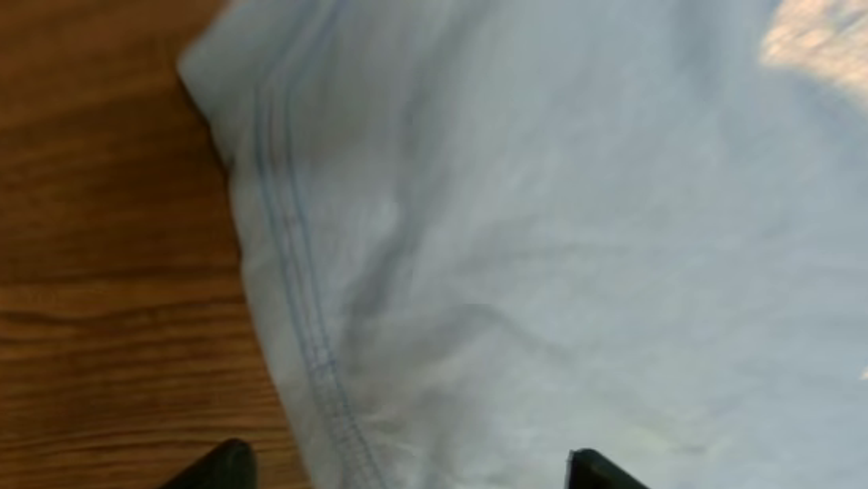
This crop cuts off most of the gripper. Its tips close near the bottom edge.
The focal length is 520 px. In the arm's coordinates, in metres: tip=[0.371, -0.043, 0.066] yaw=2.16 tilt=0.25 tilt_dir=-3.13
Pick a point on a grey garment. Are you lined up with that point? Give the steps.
Grey garment: pixel (576, 198)
Spot straight below the gripper: (381, 335)
Offset right in the picture ≈ 0.061 m
Offset up in the picture ≈ 0.043 m
Picture right, in the arm's axes = (cos(yaw), sin(yaw)) = (cos(2.16), sin(2.16)) = (-0.556, 0.831)
Picture up, in the arm's axes = (-sin(yaw), cos(yaw)) = (-0.831, -0.556)
Move = offset right * picture right + offset up * picture up = 0.061 * (-0.556, 0.831) + 0.043 * (-0.831, -0.556) = (-0.070, 0.027) m
New position = tip + move = (0.371, -0.043) + (-0.070, 0.027) = (0.301, -0.016) m
Distance to move = sqrt((-0.070)^2 + 0.027^2) = 0.075 m
Lined up (within 0.02 m)? 0.075 >= 0.02, so no
